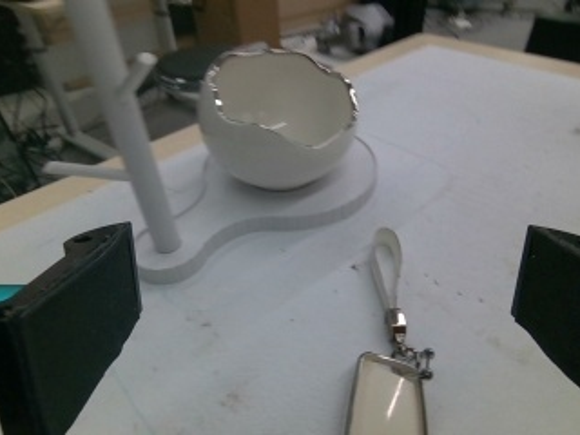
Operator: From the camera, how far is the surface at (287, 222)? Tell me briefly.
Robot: 325mm from the camera.
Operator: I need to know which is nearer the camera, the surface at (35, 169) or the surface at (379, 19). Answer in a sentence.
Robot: That would be the surface at (35, 169).
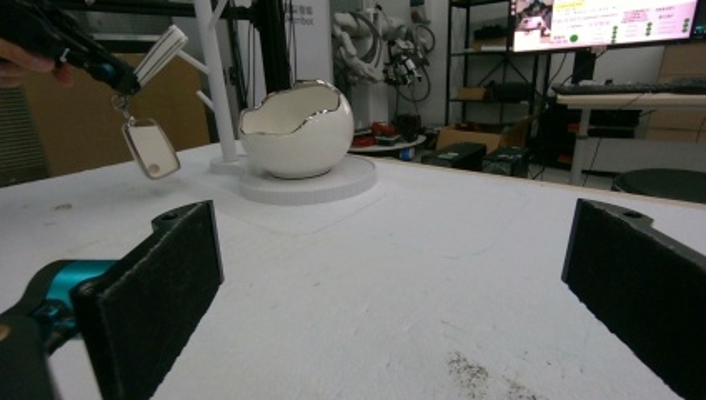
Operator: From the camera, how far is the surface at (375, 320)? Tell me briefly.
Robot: 195mm from the camera.
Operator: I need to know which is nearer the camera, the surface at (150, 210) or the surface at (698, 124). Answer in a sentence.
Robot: That would be the surface at (150, 210).
